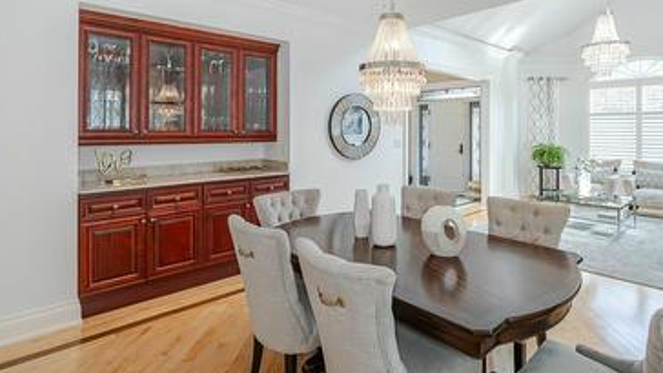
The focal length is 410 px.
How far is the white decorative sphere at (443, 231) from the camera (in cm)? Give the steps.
Edges: (444, 205), (444, 257)
Physical size ~ 25.8 cm
Size in pixels = 257 - 205 = 52 px
Depth = focal length * physical size / size in pixels = 410 * 25.8 / 52 = 203.4 cm
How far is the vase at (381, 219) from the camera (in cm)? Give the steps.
Edges: (384, 183), (383, 247)
Physical size ~ 34.6 cm
Size in pixels = sqrt((384 - 383)**2 + (247 - 183)**2) = 64 px
Depth = focal length * physical size / size in pixels = 410 * 34.6 / 64 = 221.7 cm
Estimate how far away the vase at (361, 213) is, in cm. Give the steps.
Edges: (362, 188), (362, 238)
Physical size ~ 29.7 cm
Size in pixels = 238 - 188 = 50 px
Depth = focal length * physical size / size in pixels = 410 * 29.7 / 50 = 243.5 cm
